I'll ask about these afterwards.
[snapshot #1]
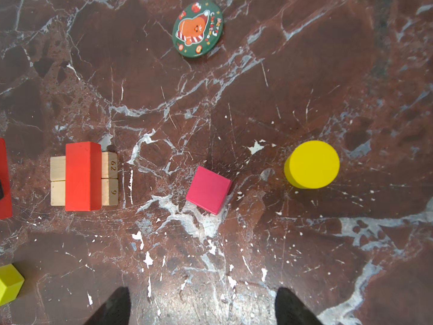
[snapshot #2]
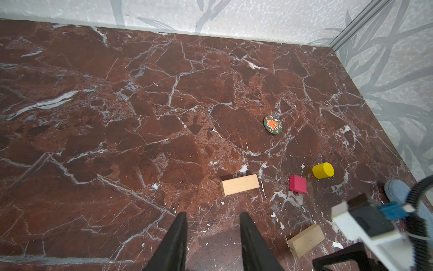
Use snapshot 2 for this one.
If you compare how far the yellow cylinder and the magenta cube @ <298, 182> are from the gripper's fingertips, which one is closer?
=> magenta cube
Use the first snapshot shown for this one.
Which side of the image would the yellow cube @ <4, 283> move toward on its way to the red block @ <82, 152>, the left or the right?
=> right
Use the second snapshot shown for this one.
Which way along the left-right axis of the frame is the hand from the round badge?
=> left
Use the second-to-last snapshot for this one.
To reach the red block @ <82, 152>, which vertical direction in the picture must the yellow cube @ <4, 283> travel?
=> up
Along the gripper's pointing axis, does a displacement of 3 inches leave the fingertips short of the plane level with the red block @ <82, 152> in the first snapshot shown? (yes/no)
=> Yes
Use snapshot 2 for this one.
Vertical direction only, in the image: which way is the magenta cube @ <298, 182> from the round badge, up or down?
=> down
